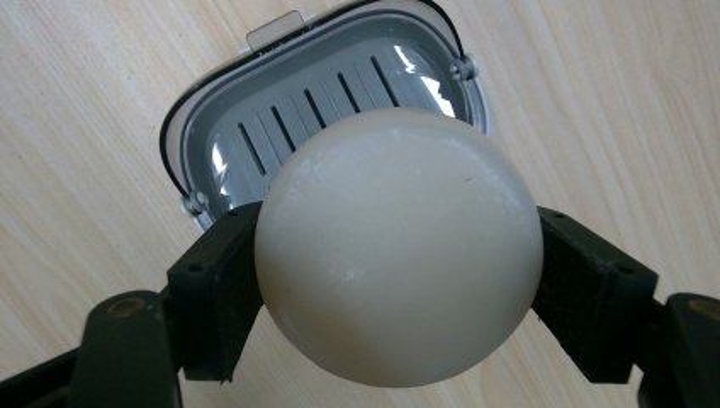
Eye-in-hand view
The z-distance from the camera to the surface at (607, 184) is 213mm.
The estimated depth of the surface at (466, 250) from the camera is 77mm.
Looking through the camera, the surface at (320, 189) is about 75mm away.
The scene depth at the surface at (308, 228) is 77mm.
